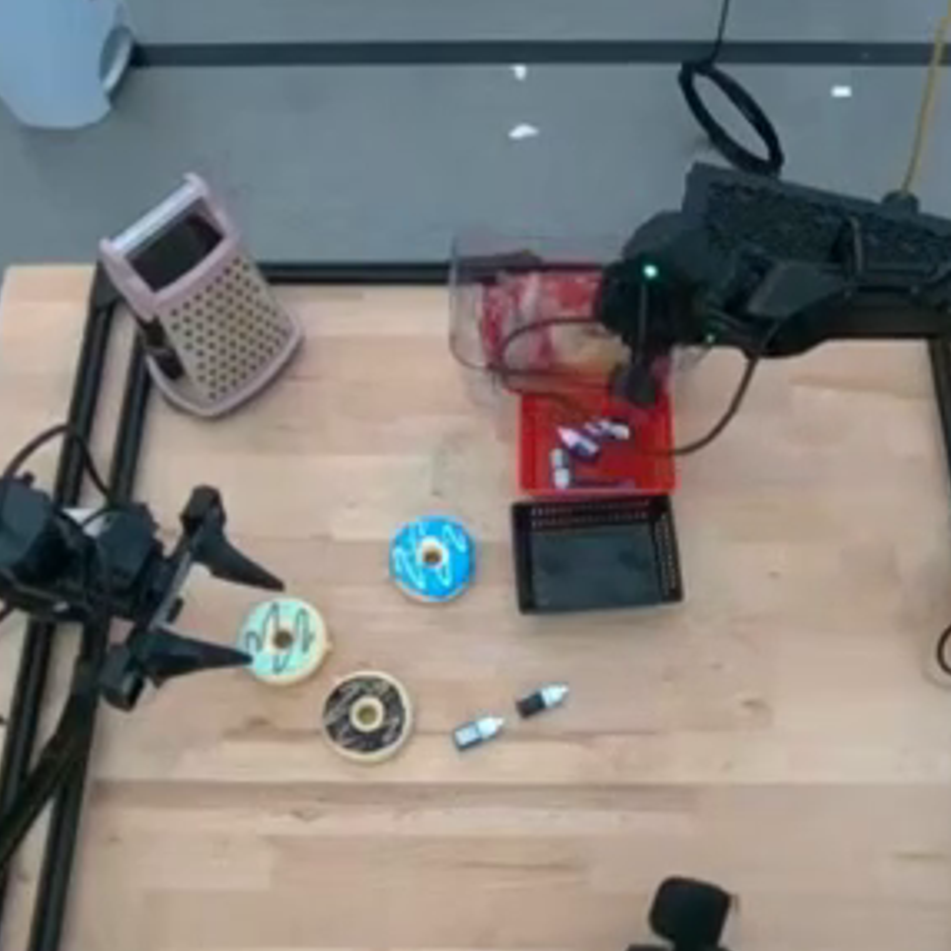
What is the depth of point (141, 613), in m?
0.819
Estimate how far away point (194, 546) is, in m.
0.854
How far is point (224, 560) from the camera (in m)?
0.848
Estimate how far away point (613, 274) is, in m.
0.978
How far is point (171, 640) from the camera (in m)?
0.799
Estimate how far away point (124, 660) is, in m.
0.776
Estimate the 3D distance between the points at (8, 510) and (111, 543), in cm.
7.5
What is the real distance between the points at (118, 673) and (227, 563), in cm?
12.1
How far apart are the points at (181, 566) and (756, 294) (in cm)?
52.0
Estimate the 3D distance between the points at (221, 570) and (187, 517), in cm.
5.6
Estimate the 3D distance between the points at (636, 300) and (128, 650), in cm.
52.7
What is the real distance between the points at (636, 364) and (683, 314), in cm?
8.2
